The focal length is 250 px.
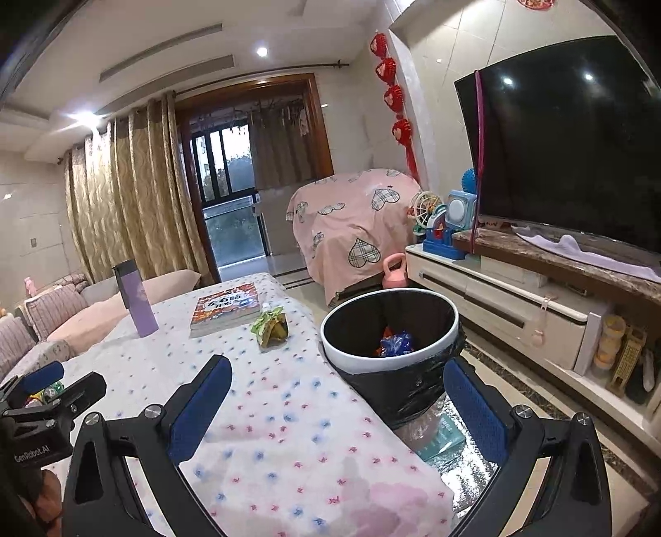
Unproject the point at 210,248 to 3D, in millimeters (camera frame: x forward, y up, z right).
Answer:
(2380, 355, -1297)

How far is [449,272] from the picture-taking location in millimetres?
1159

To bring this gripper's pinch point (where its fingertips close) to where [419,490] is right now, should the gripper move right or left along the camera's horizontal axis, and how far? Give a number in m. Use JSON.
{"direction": "right", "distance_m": 0.067}

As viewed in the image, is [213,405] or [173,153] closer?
[213,405]

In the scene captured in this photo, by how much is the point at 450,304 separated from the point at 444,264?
928 mm

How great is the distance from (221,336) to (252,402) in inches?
8.94

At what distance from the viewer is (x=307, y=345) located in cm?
38.1

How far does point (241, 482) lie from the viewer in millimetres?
171

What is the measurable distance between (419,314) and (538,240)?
0.726 meters

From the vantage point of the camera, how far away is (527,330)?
0.716 metres

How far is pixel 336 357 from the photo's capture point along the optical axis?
1.032ft

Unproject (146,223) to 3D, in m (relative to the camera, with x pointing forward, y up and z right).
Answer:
(1.956, 0.596, -1.879)

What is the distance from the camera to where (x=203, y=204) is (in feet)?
11.449

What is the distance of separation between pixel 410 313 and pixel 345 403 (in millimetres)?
236

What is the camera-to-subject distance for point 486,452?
0.061 m

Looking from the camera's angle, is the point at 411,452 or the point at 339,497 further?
the point at 411,452

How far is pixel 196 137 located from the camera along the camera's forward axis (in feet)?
10.172

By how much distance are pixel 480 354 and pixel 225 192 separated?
3917mm

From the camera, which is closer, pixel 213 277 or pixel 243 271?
pixel 213 277

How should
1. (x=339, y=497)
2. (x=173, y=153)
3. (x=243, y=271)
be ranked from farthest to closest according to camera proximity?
(x=243, y=271)
(x=173, y=153)
(x=339, y=497)

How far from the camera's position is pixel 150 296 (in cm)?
146.0

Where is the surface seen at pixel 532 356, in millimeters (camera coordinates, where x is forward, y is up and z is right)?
(701, -268, 723)

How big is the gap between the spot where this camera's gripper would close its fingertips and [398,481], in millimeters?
141

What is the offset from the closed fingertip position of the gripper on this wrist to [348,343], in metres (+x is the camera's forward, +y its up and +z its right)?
(0.302, -0.067, 0.021)

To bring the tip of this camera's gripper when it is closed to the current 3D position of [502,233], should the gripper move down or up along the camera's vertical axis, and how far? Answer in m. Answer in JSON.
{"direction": "up", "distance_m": 0.262}

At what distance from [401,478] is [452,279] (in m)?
1.124

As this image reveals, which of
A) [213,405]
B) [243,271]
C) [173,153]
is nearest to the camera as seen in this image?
[213,405]
